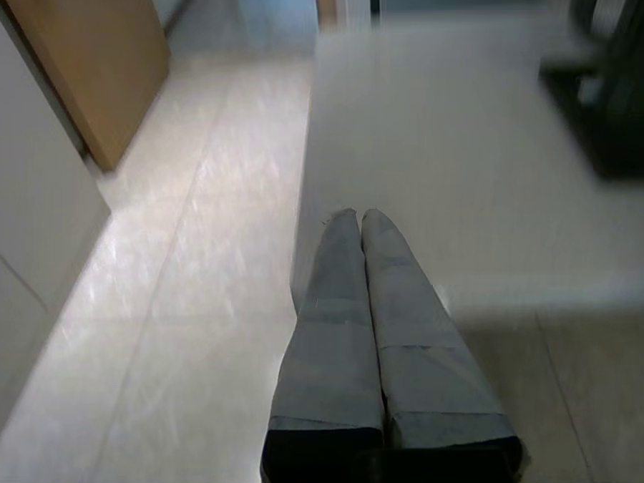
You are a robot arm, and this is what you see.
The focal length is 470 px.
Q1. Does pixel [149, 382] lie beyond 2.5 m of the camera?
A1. No

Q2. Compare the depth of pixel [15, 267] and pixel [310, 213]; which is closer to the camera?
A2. Pixel [310, 213]

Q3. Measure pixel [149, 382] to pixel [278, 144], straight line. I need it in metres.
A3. 1.20 m

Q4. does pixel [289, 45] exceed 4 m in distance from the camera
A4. No

